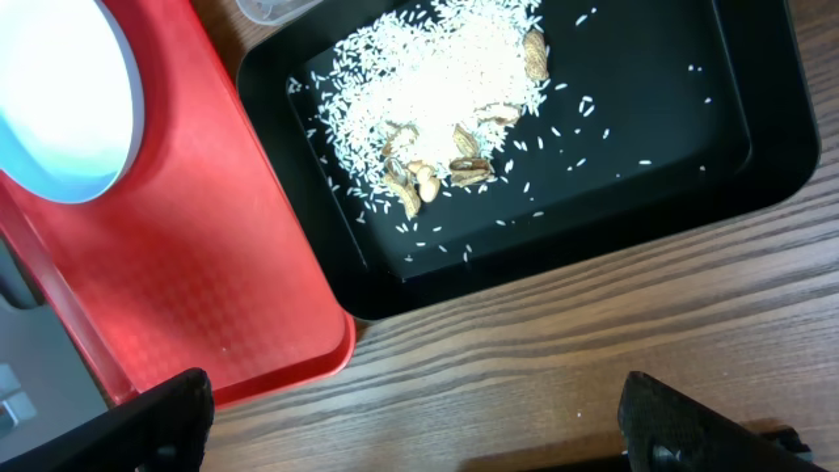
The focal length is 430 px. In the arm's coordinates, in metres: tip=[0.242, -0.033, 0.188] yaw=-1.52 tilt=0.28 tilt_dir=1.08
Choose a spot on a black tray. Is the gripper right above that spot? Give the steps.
Black tray: pixel (729, 148)
Spot straight below the gripper: (489, 206)
Gap right in the picture ≈ 0.130 m
Gap up in the picture ≈ 0.040 m
Picture right, in the arm's axes = (cos(yaw), sin(yaw)) = (cos(-1.52), sin(-1.52)) = (0.051, -0.999)
Picture up, in the arm's axes = (-sin(yaw), cos(yaw)) = (0.999, 0.051)
Move = gap right * picture right + gap up * picture up = 0.130 * (0.051, -0.999) + 0.040 * (0.999, 0.051) = (0.047, -0.128) m
Goal = tip + move = (0.242, -0.033) + (0.047, -0.128) = (0.289, -0.161) m
Length of the move = sqrt(0.047^2 + (-0.128)^2) = 0.136 m
Lined up (within 0.02 m)? 0.136 >= 0.02, so no
